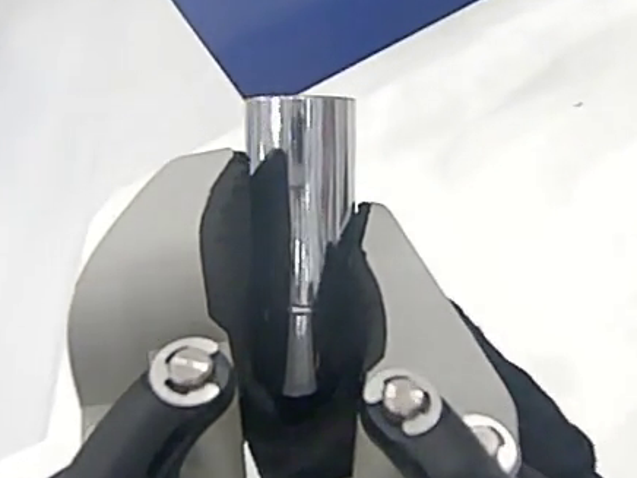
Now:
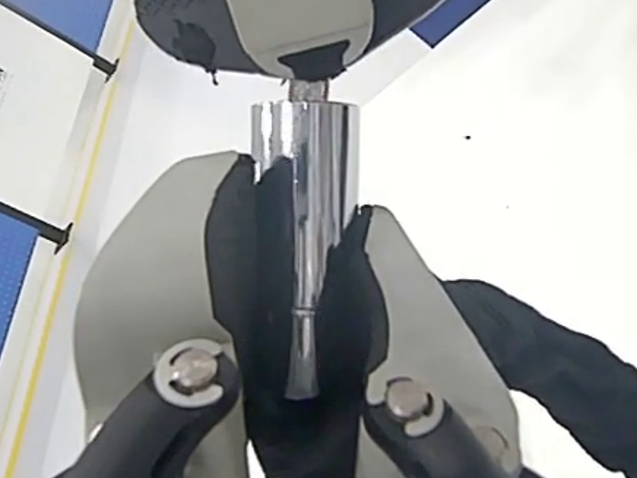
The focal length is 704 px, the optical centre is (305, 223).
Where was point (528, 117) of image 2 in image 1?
hidden
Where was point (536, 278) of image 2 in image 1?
hidden
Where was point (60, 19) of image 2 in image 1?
out of view
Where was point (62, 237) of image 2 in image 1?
out of view
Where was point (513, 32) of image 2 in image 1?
hidden
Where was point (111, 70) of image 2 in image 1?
out of view
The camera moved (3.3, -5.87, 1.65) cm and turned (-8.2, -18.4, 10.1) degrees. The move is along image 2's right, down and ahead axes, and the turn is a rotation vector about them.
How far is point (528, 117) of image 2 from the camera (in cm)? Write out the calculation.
In image 1: hidden, so can't triangulate
Depth ≈ 53.6 cm
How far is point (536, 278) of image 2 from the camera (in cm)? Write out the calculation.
In image 1: hidden, so can't triangulate
Depth ≈ 46.0 cm
